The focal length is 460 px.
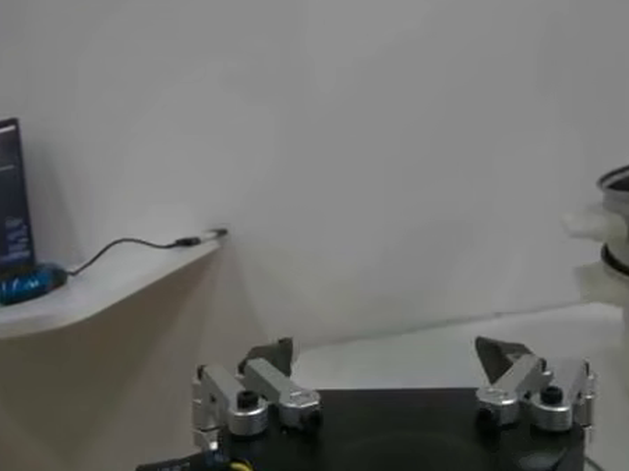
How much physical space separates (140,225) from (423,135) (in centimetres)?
49.4

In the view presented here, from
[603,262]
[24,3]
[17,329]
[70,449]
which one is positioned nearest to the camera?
[603,262]

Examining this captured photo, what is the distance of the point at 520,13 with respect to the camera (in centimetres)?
61.1

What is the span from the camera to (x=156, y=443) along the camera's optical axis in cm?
88.6

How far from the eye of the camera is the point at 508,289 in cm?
68.7

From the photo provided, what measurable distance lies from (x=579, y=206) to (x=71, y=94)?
2.712 ft

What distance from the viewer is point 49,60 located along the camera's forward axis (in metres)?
0.791

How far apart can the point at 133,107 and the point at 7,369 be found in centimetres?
57.0

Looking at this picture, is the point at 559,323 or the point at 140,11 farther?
the point at 140,11

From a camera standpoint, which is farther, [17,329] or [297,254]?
[297,254]

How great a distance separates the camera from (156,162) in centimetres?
78.1

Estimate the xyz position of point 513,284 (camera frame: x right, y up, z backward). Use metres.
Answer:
(0.310, -0.077, -0.684)

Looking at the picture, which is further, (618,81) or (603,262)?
(618,81)

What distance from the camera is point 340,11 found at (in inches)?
26.31

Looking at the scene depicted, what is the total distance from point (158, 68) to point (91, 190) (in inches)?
9.40

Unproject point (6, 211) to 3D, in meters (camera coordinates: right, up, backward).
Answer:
(-0.501, 0.040, -0.799)

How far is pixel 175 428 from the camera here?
0.870 metres

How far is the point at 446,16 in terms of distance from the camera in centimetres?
63.5

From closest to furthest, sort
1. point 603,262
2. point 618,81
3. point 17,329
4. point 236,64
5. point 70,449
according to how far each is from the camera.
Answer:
point 603,262, point 17,329, point 618,81, point 236,64, point 70,449

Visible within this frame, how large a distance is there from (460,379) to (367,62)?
463 mm

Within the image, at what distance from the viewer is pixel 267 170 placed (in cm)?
74.0

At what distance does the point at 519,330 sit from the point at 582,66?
15.13 inches

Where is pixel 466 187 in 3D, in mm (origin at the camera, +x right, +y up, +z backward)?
(230, 72, -673)
